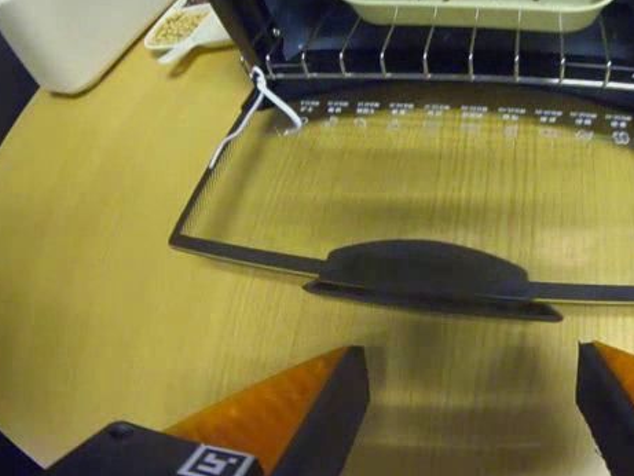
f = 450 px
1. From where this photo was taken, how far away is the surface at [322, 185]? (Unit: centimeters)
25.7 cm
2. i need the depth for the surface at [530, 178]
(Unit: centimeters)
21.3 cm
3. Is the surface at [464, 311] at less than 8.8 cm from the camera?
no
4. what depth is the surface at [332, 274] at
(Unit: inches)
8.4 in
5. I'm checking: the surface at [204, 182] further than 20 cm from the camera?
yes
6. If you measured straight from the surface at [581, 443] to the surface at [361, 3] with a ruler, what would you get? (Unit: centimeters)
25.9 cm
